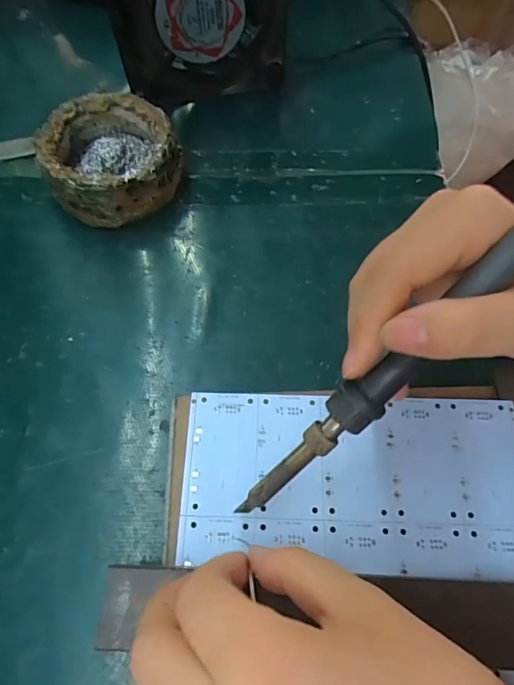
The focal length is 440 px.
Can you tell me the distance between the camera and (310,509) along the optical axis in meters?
0.206

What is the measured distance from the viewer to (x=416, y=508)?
0.206 metres

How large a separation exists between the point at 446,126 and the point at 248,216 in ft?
1.481

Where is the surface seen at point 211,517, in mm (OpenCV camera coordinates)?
(-21, 82, 205)

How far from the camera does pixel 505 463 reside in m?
0.214

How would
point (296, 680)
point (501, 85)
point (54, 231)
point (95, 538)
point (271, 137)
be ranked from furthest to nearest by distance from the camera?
point (501, 85) > point (271, 137) > point (54, 231) > point (95, 538) > point (296, 680)

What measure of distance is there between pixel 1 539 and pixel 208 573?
0.453ft

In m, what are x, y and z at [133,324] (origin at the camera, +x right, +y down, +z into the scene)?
(-0.076, -0.011, 0.270)

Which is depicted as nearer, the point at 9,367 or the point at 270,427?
the point at 270,427

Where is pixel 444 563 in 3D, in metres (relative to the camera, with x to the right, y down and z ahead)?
(0.084, 0.099, 0.196)

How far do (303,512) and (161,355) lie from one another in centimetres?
12.1

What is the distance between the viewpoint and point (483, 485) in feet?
0.690

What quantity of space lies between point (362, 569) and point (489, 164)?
0.681 meters

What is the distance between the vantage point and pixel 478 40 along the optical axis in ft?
2.271

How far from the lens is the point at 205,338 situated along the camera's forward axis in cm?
26.6

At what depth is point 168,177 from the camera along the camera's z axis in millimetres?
296

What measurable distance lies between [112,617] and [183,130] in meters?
0.316

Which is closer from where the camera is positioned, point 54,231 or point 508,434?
point 508,434

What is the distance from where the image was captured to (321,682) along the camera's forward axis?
4.31 inches

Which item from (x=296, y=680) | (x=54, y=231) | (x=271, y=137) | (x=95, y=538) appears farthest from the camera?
(x=271, y=137)

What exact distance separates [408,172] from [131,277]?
0.690ft

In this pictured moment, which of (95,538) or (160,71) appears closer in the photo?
(95,538)

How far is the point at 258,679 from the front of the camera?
0.108m
